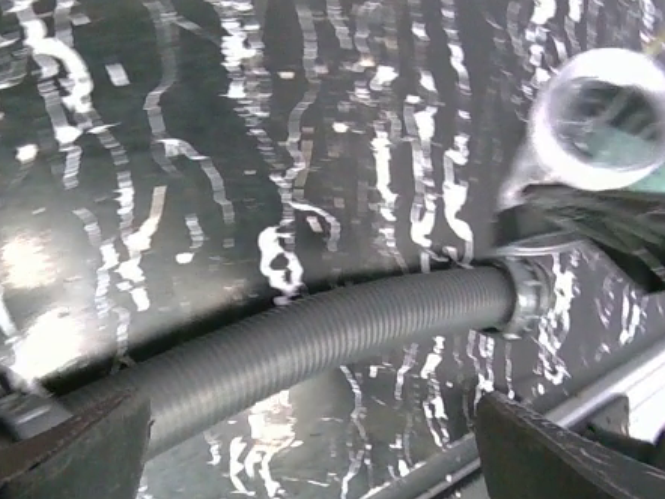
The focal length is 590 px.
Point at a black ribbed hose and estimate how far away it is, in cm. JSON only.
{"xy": [217, 375], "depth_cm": 29.9}
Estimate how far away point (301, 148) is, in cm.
35.7
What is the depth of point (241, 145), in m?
0.331
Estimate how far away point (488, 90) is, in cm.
45.9
